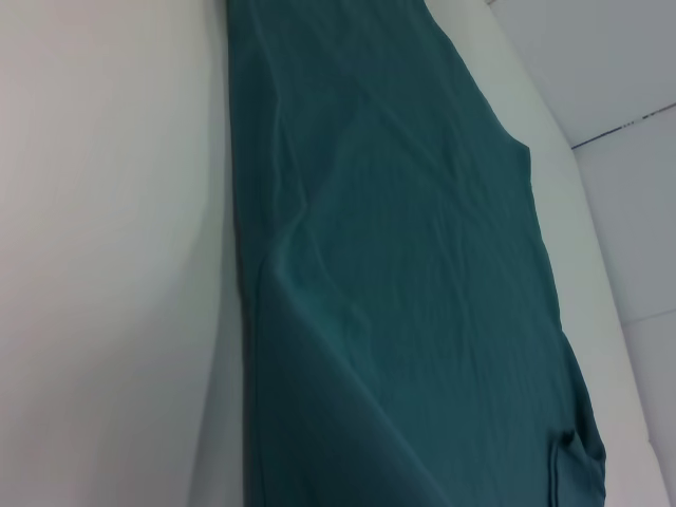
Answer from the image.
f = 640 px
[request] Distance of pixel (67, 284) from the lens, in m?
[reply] roughly 0.199 m
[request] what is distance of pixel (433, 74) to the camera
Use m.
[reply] roughly 0.595 m
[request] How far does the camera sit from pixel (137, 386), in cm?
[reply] roughly 20.8 cm
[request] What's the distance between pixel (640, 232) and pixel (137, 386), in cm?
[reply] roughly 105.1 cm
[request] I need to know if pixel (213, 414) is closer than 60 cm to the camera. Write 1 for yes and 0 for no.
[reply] 1
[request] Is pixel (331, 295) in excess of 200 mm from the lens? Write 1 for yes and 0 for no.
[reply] 1
